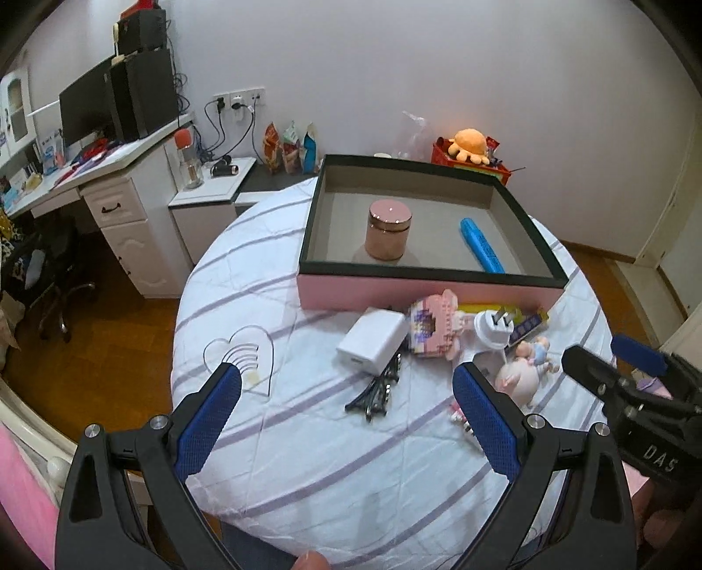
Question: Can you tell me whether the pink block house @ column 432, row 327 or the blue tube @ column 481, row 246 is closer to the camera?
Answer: The pink block house is closer.

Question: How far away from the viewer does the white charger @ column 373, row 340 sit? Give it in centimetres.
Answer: Looks like 20.6 cm.

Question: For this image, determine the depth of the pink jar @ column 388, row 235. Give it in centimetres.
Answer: I'd estimate 27.2 cm.

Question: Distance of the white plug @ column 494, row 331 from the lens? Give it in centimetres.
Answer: I'd say 18.8 cm.

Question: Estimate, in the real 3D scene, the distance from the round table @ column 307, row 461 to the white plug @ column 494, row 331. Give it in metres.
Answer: Estimated: 0.172 m.

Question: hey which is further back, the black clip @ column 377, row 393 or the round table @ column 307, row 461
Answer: The black clip is further.

